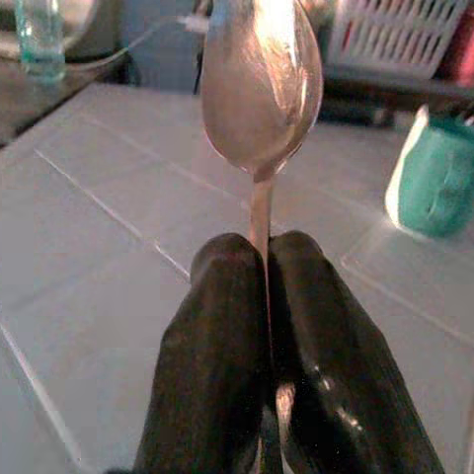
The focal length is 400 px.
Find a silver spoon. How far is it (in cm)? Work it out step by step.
Pixel: (262, 79)
Edges: (206, 132), (306, 132)
Size in the image = 306 - 206 = 100 px
Physical size ≈ 3.1 cm
Distance = focal length × physical size / size in the image = 400 × 3.1 / 100 = 12.4 cm
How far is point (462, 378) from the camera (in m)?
0.20
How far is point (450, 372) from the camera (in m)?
0.21
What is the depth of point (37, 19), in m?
0.60
